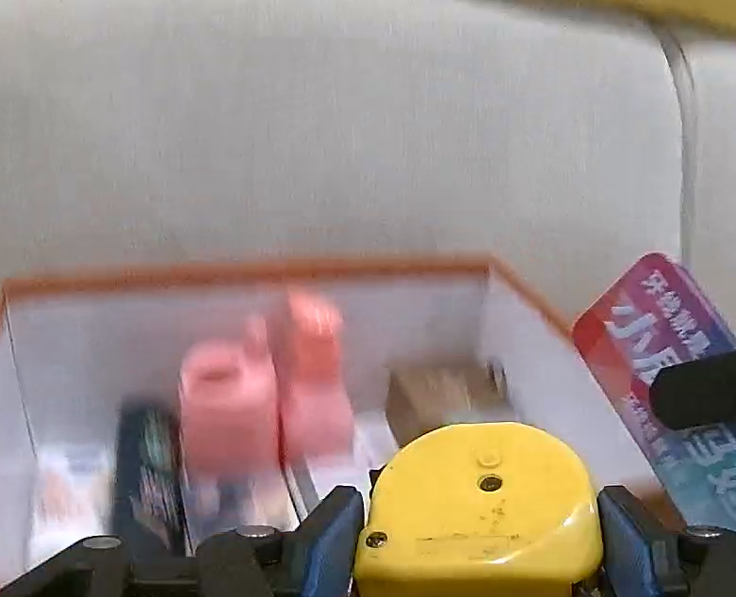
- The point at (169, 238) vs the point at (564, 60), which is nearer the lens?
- The point at (169, 238).
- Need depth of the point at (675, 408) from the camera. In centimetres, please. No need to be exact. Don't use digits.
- Seventeen centimetres.
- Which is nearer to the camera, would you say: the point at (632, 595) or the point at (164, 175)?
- The point at (632, 595).
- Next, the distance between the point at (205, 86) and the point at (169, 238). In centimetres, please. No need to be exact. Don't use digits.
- Eight centimetres.
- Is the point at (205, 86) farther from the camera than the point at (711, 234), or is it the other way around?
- The point at (711, 234).
